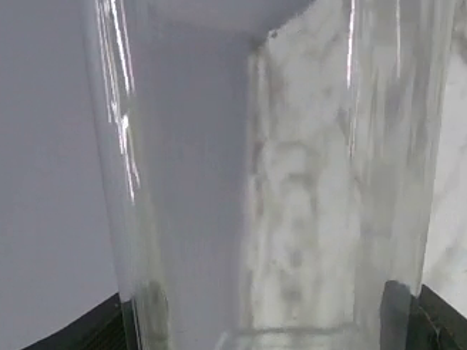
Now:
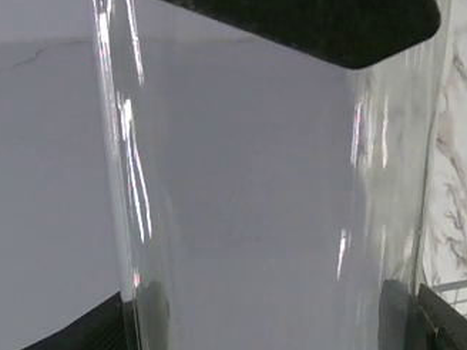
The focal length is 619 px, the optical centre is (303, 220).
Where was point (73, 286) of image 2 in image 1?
out of view
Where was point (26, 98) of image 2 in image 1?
out of view
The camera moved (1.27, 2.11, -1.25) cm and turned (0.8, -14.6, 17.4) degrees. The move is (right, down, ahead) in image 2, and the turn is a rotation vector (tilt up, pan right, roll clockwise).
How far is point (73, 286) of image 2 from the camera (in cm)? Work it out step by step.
In image 1: out of view, so can't triangulate
Depth ≈ 64.7 cm
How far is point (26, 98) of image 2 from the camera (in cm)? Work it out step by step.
In image 1: out of view, so can't triangulate
Depth ≈ 71.6 cm
